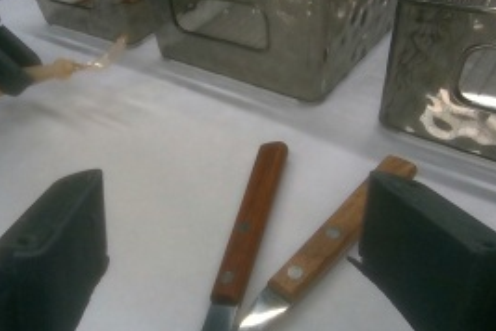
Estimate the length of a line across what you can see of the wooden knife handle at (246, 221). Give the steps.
True span: about 1.4 cm
Opposite edges: (236, 218), (264, 227)
Span in the image = sqrt((264 - 236)^2 + (227 - 218)^2) = 29 px
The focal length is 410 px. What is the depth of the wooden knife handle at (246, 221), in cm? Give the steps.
Depth = focal length * true span / span in the image = 410 * 1.4 / 29 = 19.8 cm
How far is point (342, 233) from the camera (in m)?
0.179
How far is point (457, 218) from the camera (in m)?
0.074
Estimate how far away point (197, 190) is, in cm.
22.8
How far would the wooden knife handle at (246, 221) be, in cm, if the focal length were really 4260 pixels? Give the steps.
Depth = focal length * true span / span in the image = 4260 * 1.4 / 29 = 205.7 cm
